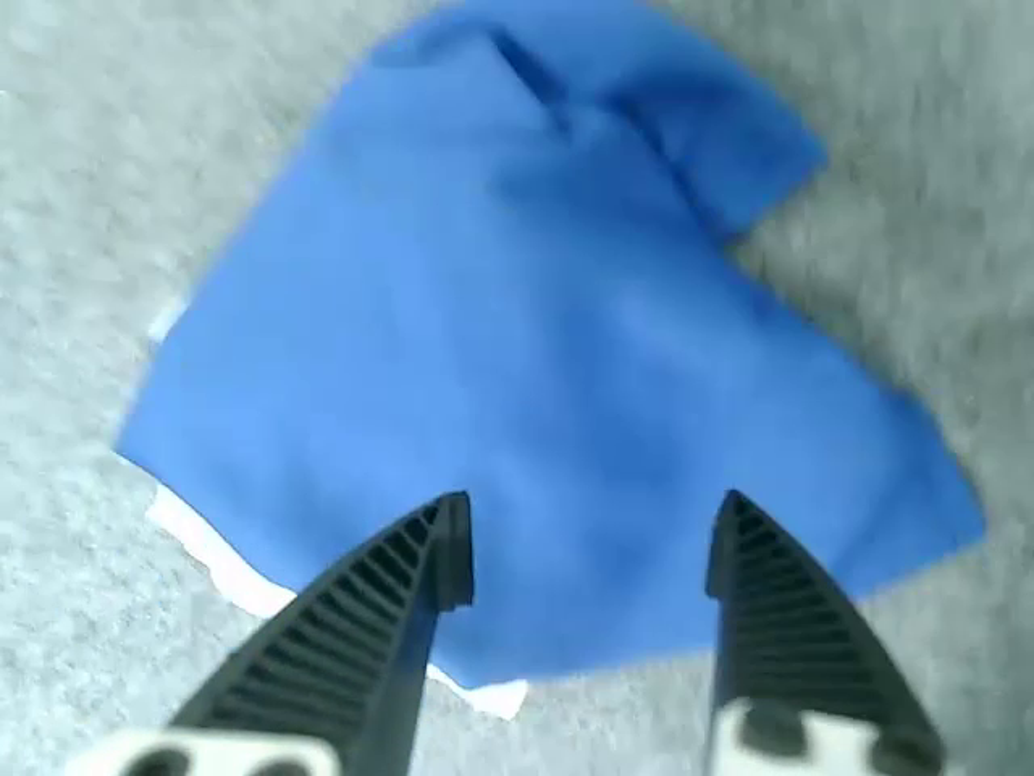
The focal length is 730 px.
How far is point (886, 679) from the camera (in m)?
0.084
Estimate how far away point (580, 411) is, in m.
0.238
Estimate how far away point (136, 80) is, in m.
0.282
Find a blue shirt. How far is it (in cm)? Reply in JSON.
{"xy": [533, 325], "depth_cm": 23.5}
